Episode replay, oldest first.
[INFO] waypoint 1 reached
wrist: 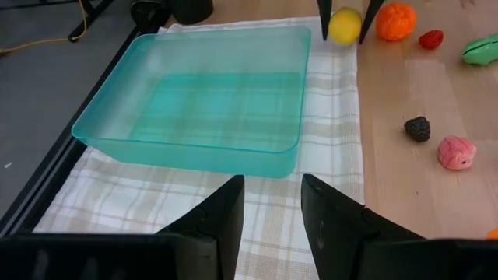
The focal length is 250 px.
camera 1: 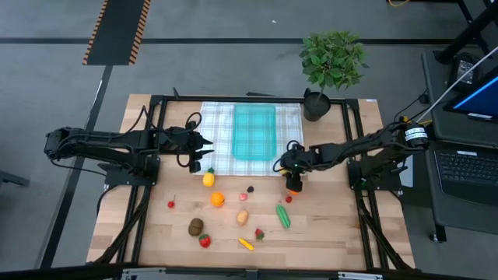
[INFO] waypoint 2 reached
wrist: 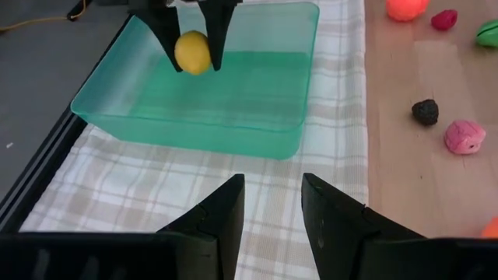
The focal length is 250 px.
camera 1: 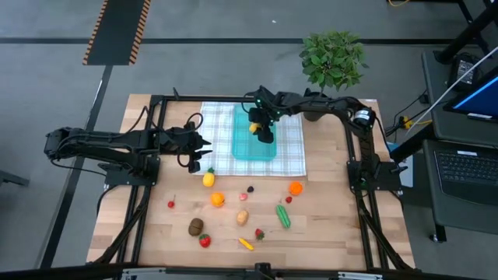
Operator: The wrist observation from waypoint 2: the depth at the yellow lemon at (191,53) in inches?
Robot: 10.2
